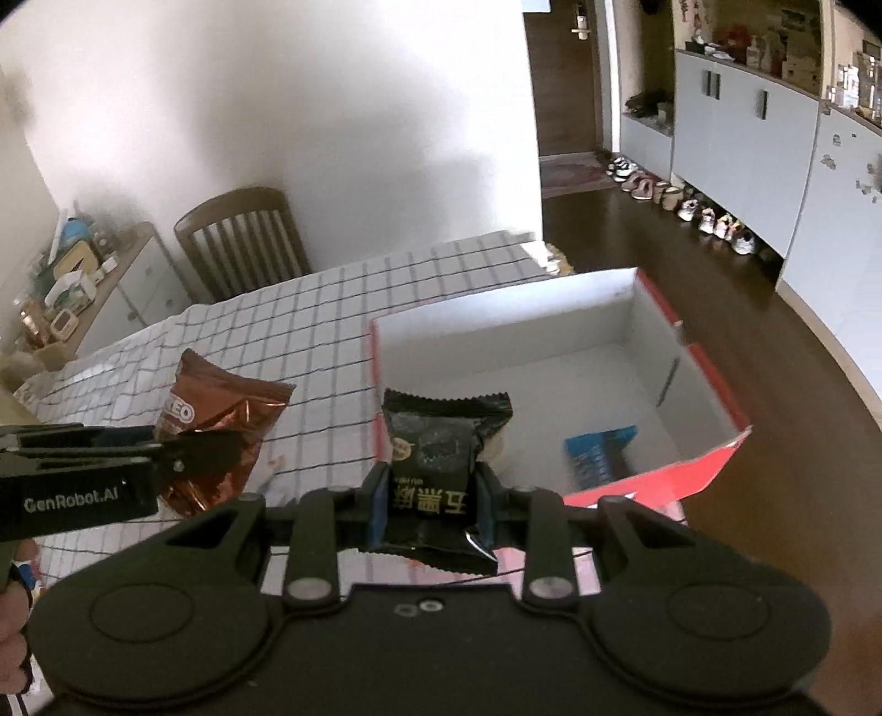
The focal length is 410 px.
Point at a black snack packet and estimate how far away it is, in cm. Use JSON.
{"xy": [439, 438], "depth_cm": 13.1}
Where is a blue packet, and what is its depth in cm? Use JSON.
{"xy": [595, 453], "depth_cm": 32.9}
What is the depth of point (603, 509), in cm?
8.3
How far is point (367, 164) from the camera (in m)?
1.10
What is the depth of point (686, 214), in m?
1.87
